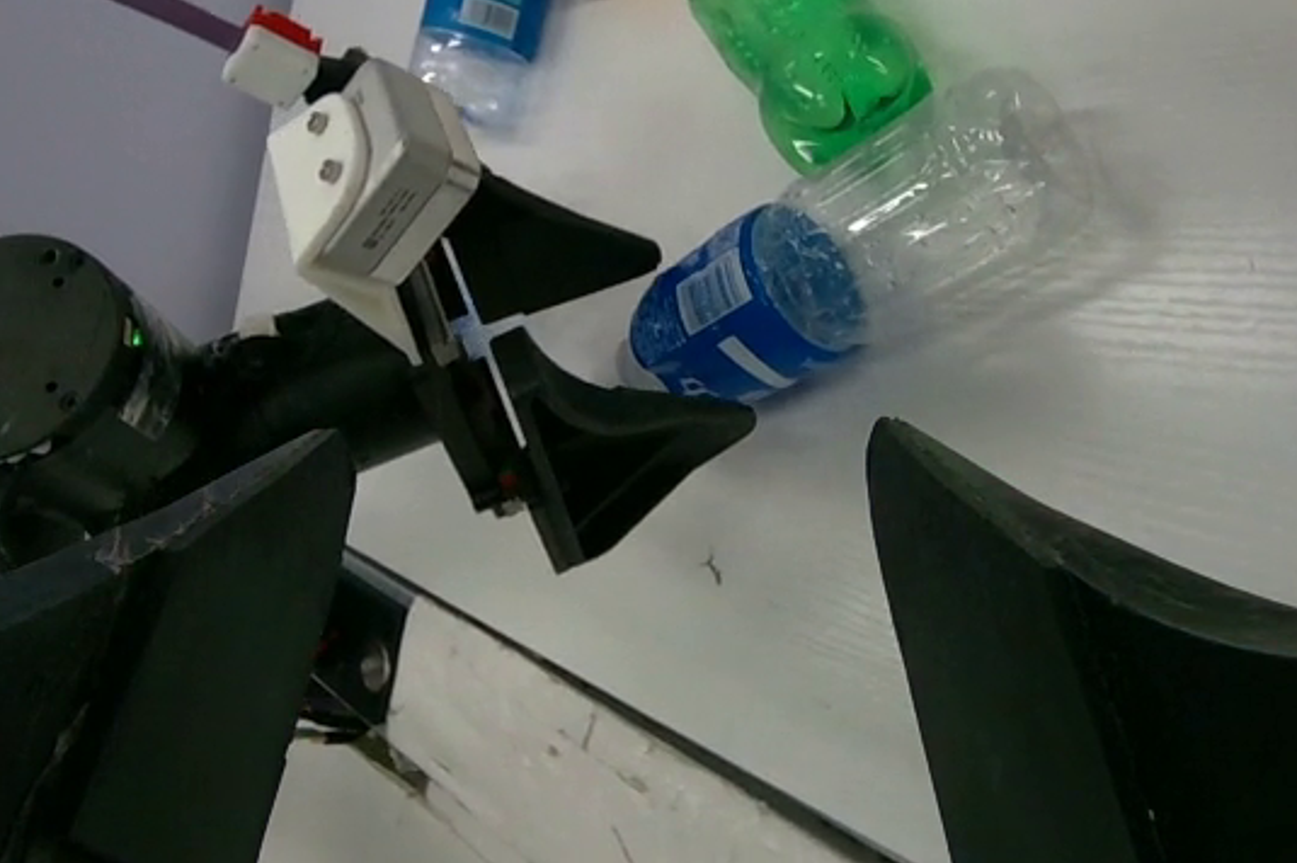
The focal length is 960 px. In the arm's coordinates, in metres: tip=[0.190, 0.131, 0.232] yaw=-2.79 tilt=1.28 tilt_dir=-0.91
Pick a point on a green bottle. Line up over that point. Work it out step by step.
Green bottle: pixel (827, 64)
Where the gripper would land: (1127, 501)
Offset right in the picture ≈ -0.059 m
Offset up in the picture ≈ 0.153 m
Picture right, in the arm's axes = (cos(yaw), sin(yaw)) = (cos(-2.79), sin(-2.79)) = (-0.939, -0.344)
Picture up, in the arm's axes = (-sin(yaw), cos(yaw)) = (0.344, -0.939)
Move = offset right * picture right + offset up * picture up = -0.059 * (-0.939, -0.344) + 0.153 * (0.344, -0.939) = (0.108, -0.123) m
Target = tip + move = (0.190, 0.131) + (0.108, -0.123) = (0.298, 0.008) m
Length of the move = sqrt(0.108^2 + (-0.123)^2) = 0.164 m
Lined up before moving (within 0.02 m)? 0.164 >= 0.02, so no
